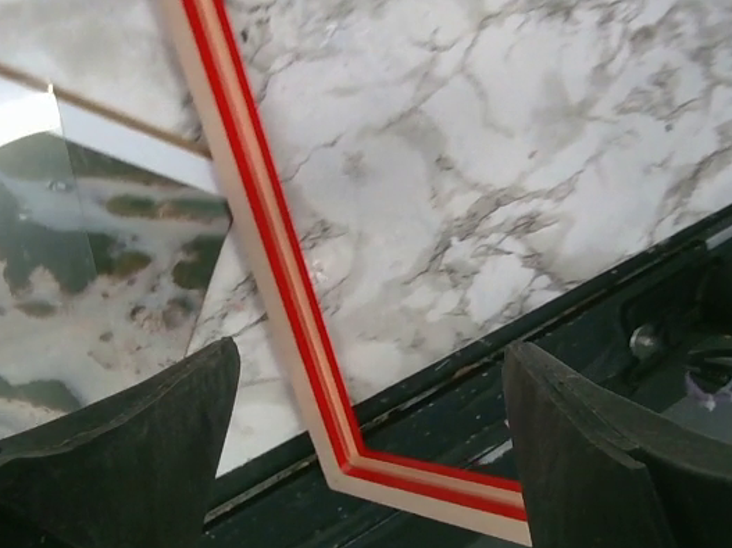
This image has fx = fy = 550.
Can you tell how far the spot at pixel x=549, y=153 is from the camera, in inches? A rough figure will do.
15
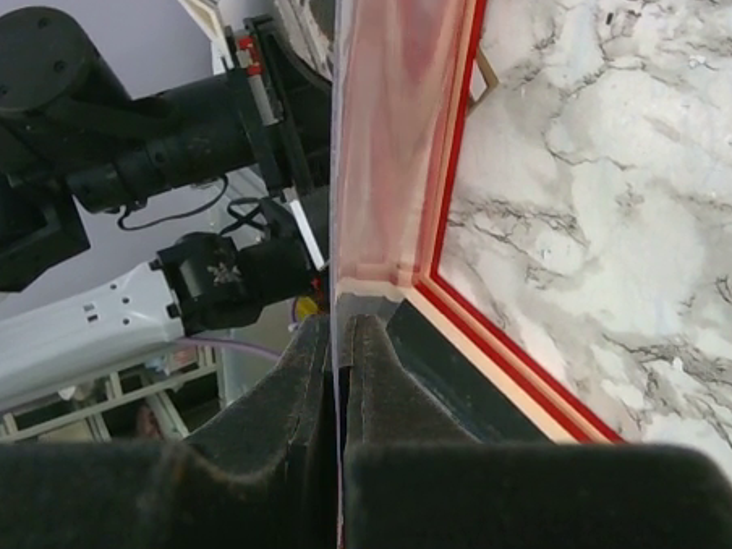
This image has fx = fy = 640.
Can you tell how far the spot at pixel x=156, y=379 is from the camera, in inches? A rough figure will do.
109
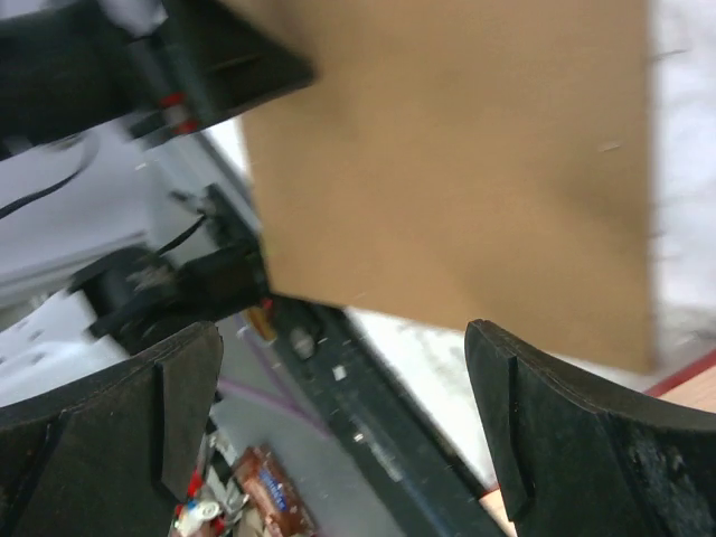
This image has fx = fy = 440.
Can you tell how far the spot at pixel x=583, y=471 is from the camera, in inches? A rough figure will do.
3
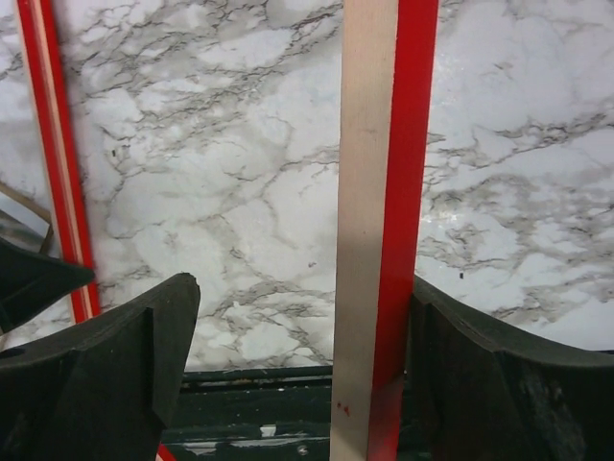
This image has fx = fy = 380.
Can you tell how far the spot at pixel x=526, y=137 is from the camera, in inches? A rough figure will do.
12
